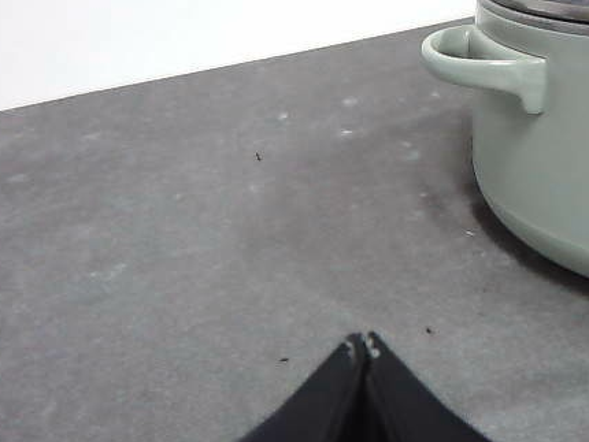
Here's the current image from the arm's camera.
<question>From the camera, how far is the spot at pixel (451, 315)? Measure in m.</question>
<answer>0.308 m</answer>
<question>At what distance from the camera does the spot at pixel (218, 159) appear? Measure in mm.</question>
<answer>526 mm</answer>
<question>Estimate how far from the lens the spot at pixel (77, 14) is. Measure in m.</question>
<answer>0.711 m</answer>
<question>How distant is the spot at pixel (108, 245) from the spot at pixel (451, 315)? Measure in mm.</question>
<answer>242 mm</answer>
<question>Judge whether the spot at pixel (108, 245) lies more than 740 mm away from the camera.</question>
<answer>Nope</answer>
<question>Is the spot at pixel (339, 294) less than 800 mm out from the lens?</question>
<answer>Yep</answer>
